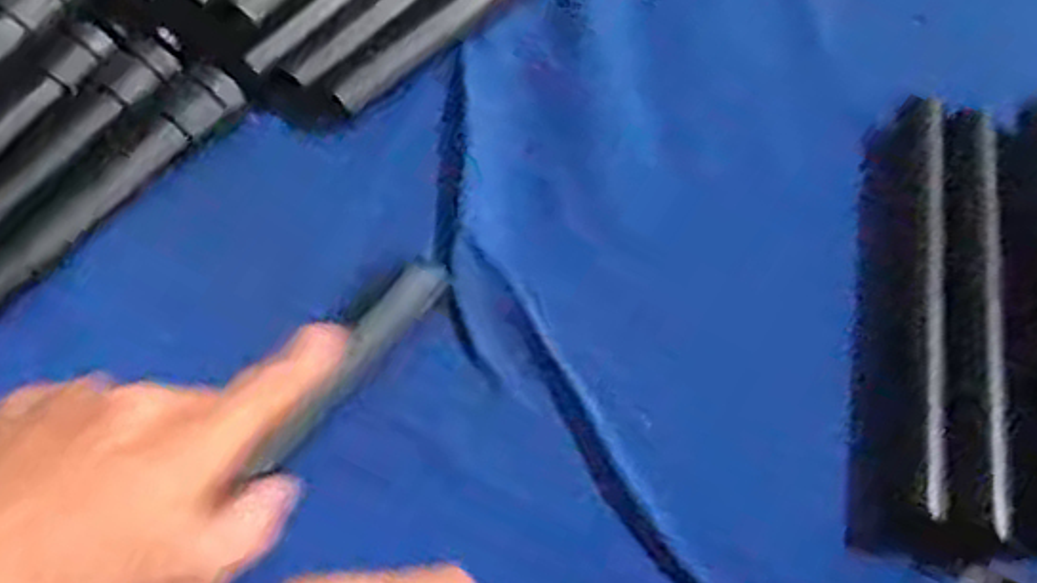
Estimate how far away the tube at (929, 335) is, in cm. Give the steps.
Edges: (926, 98), (935, 520)
Real size ≈ 18.7 cm
Apparent size = √((935 − 926)² + (520 − 98)²) = 422 px
Focal length ≈ 1180 px
Depth = focal length × real size ÷ apparent size = 1180 × 18.7 ÷ 422 = 52.3 cm
